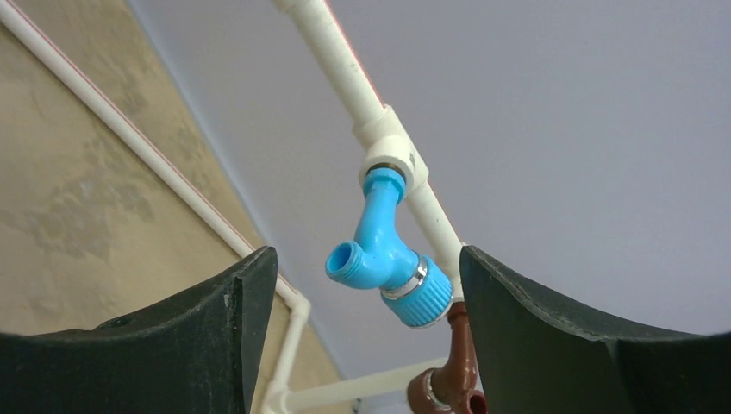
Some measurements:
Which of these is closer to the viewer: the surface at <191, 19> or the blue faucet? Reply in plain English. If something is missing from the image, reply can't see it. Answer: Of the surface at <191, 19> and the blue faucet, nearest the camera position is the blue faucet.
